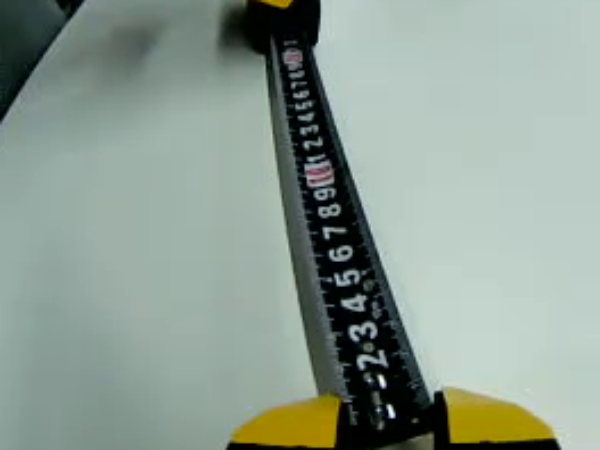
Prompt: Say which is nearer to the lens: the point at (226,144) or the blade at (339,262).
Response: the blade at (339,262)

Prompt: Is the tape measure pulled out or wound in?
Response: The tape measure is pulled out.

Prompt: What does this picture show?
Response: A black tape measure blade with white numbers stretches across a pale surface, from a dark and yellow object at the top to yellow-tipped gripper fingers at the bottom.

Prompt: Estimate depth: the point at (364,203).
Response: about 19.3 cm

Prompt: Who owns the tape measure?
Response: The photo can't tell us that.

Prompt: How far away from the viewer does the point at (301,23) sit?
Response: about 26.7 cm

